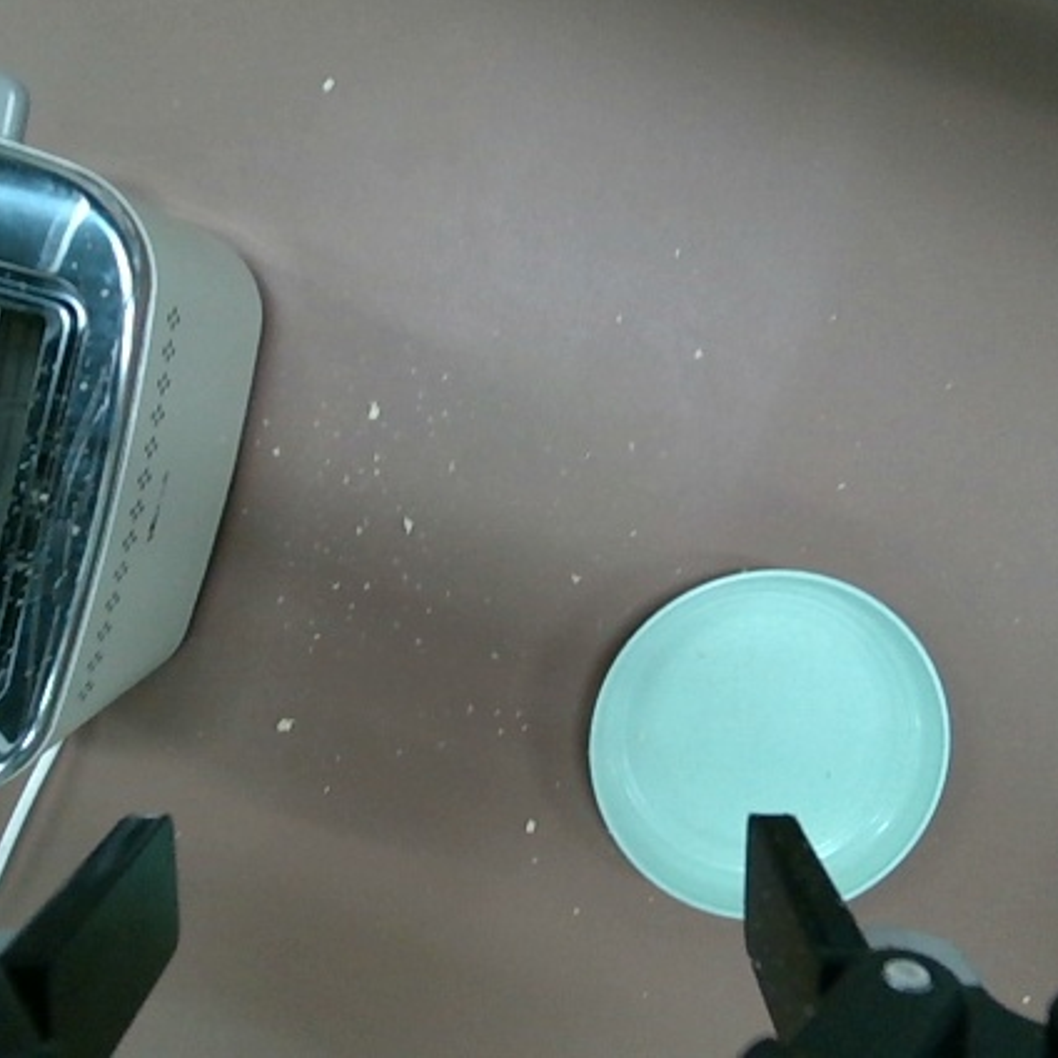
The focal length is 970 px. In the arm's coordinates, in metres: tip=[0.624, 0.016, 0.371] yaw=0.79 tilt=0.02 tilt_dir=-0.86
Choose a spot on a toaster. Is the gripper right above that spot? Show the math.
Toaster: pixel (81, 323)
Where the gripper would land: (507, 512)
Error right in the image ≈ -0.151 m
Error up in the image ≈ 0.098 m
Image right, in the arm's axes = (cos(yaw), sin(yaw)) = (cos(0.79), sin(0.79)) = (0.704, 0.710)
Image up, in the arm's axes = (-sin(yaw), cos(yaw)) = (-0.710, 0.704)
Move = error right × image right + error up × image up = -0.151 × (0.704, 0.710) + 0.098 × (-0.710, 0.704) = (-0.176, -0.038) m
New position = tip + move = (0.624, 0.016) + (-0.176, -0.038) = (0.448, -0.022) m
Length of the move = √((-0.176)² + (-0.038)²) = 0.180 m
Lined up (within 0.02 m)? 0.180 ≥ 0.02, so no
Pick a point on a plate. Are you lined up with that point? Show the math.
Plate: pixel (774, 694)
Where the gripper would land: (507, 512)
Error right in the image ≈ 0.148 m
Error up in the image ≈ -0.105 m
Image right, in the arm's axes = (cos(yaw), sin(yaw)) = (cos(0.79), sin(0.79)) = (0.704, 0.710)
Image up, in the arm's axes = (-sin(yaw), cos(yaw)) = (-0.710, 0.704)
Move = error right × image right + error up × image up = 0.148 × (0.704, 0.710) + (-0.105) × (-0.710, 0.704) = (0.179, 0.031) m
New position = tip + move = (0.624, 0.016) + (0.179, 0.031) = (0.803, 0.047) m
Length of the move = √(0.179² + 0.031²) = 0.182 m
Lined up (within 0.02 m)? 0.182 ≥ 0.02, so no
